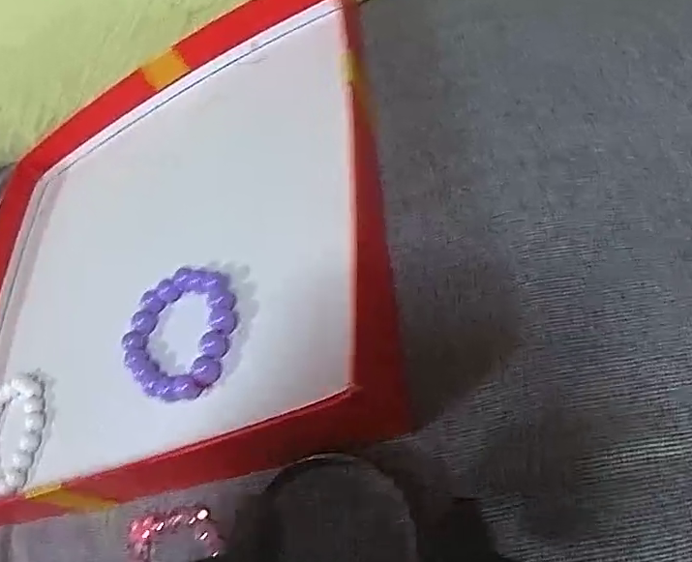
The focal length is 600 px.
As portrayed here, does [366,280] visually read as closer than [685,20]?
Yes

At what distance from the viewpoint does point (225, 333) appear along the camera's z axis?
20.5 cm

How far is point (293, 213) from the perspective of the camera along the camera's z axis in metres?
0.229

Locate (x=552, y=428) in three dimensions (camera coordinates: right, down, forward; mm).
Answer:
(53, 37, 141)

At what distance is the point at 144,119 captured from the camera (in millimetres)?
358

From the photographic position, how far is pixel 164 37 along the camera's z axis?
347mm

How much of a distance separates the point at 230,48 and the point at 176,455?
0.262 meters

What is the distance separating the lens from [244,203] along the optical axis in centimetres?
24.9

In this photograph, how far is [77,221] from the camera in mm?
335

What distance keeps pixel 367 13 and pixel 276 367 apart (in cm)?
21.5

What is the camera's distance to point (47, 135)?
1.331 feet

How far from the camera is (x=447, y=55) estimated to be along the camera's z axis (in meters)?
0.250

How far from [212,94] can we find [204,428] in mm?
211

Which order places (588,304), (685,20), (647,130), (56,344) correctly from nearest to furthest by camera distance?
(588,304)
(647,130)
(685,20)
(56,344)

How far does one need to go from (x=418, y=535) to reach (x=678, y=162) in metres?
0.139

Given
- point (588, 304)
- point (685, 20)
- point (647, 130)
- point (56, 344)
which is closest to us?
point (588, 304)

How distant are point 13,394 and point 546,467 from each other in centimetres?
26.0

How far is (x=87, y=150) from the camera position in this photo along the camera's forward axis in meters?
0.383

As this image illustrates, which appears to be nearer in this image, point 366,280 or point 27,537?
point 366,280

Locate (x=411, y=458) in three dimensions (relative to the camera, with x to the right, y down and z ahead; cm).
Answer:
(1.8, 4.8, 15.5)

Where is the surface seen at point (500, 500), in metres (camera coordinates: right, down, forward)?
(0.039, 0.054, 0.137)

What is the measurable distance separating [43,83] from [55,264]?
5.87 inches
